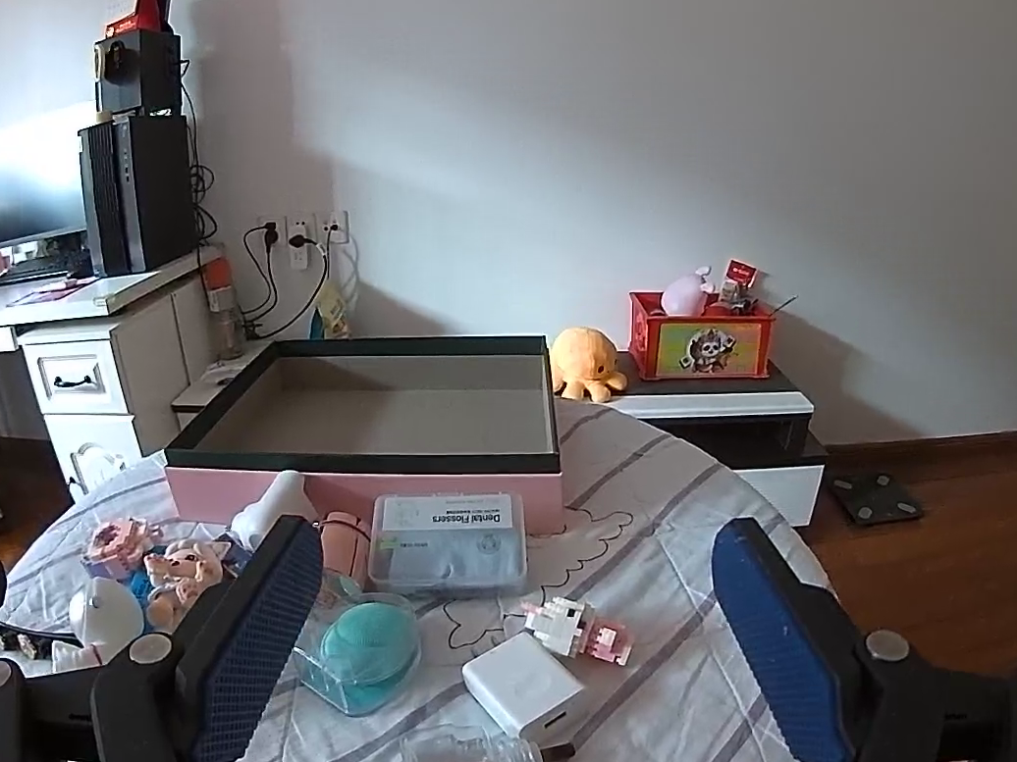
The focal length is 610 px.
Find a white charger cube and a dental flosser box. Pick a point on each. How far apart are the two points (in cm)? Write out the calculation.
White charger cube: pixel (523, 682), depth ≈ 25.2 cm
Dental flosser box: pixel (450, 544), depth ≈ 33.1 cm
Difference in the image plane ≈ 6.0 cm
Depth difference = 33.1 - 25.2 = 7.9 cm
Total distance = sqrt(difference in the image plane^2 + depth difference^2) = sqrt(6.0^2 + 7.9^2) = 9.9 cm
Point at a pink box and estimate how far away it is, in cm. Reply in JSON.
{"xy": [369, 488], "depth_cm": 37.6}
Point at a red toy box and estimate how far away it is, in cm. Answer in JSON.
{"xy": [698, 341], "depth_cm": 137.6}
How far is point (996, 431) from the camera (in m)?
1.69
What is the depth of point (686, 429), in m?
1.32
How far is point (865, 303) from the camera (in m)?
1.55
